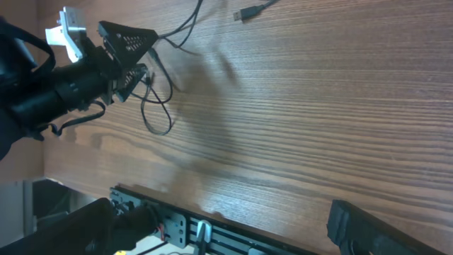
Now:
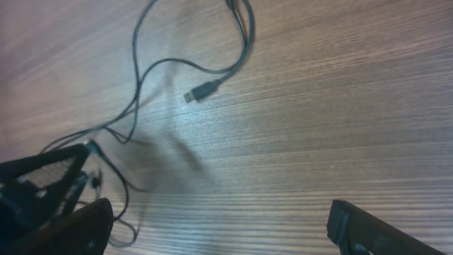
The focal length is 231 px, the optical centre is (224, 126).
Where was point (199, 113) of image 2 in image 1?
[242, 32]
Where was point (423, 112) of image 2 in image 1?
[422, 45]
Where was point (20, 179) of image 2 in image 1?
[116, 36]
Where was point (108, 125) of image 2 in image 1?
[167, 36]
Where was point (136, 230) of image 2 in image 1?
[172, 123]
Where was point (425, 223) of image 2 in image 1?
[398, 135]
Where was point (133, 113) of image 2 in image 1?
[189, 28]
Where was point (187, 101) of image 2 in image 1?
[235, 20]
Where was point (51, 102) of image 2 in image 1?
[125, 14]
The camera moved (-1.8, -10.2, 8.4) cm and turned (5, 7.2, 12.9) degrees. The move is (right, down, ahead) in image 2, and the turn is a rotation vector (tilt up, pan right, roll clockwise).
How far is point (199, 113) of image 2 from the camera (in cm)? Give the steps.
Match in image 1: (242, 32)
Lens distortion: small
Corrected for the turn = (242, 32) rotated by (-5, -7.2, -12.9) degrees = (194, 56)
Shift in y = 56 − 113 = -57 px
Pixels from centre = 56 − 126 = -70 px
Depth = (focal length × move down − pixels from centre × move ahead) / shift = (231 × (-10.2) − (-70) × 8.4) / (-57) = (-2356.2 − (-588)) / (-57) = -1768.2 / (-57) = 31.0 cm
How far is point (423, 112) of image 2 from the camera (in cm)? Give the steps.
Match in image 1: (422, 45)
Lens distortion: small
Corrected for the turn = (422, 45) rotated by (-5, -7.2, -12.9) degrees = (354, 39)
Shift in y = 39 − 112 = -73 px
Pixels from centre = 39 − 126 = -87 px
Depth = (focal length × move down − pixels from centre × move ahead) / shift = (231 × (-10.2) − (-87) × 8.4) / (-73) = (-2356.2 − (-730.8)) / (-73) = -1625.4 / (-73) = 22.3 cm
